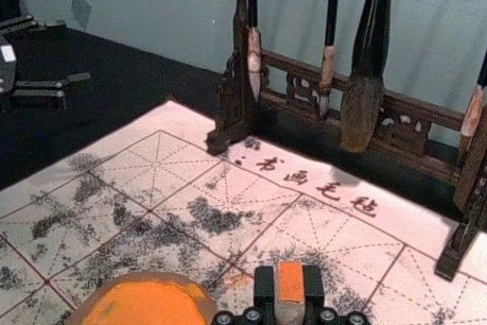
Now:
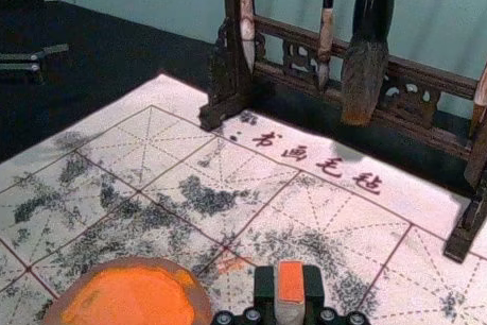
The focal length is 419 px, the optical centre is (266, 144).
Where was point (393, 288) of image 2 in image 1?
[388, 303]
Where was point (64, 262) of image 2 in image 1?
[80, 276]
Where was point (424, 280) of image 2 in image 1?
[417, 297]
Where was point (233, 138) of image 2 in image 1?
[238, 162]
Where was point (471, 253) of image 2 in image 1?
[460, 272]
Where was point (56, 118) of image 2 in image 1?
[70, 140]
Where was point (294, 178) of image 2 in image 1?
[296, 201]
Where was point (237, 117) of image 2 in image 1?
[241, 142]
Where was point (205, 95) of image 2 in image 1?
[212, 121]
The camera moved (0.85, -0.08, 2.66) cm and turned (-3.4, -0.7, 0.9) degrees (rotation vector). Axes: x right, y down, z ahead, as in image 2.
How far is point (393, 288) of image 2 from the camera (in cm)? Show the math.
In image 1: (388, 303)
Lens distortion: small
With the camera's turn undone = (388, 303) rotated by (3.4, 0.7, -0.9) degrees = (393, 274)
Disparity in y = 274 - 288 = -14 px
Pixels from centre = 274 - 144 = 130 px
Depth = (focal length * move down - pixels from centre * move ahead) / disparity = (419 * (-0.08) - 130 * 2.66) / (-14) = (-33.52 - 345.8) / (-14) = -379.32 / (-14) = 27.1 cm
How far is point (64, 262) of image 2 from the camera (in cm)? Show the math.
In image 1: (80, 276)
Lens distortion: small
With the camera's turn undone = (80, 276) rotated by (3.4, 0.7, -0.9) degrees = (91, 251)
Disparity in x = 91 - 64 = 27 px
Pixels from centre = 91 - 266 = -175 px
Depth = (focal length * move right - pixels from centre * move ahead) / disparity = (419 * 0.85 - (-175) * 2.66) / 27 = (356.15 - (-465.5)) / 27 = 821.65 / 27 = 30.4 cm
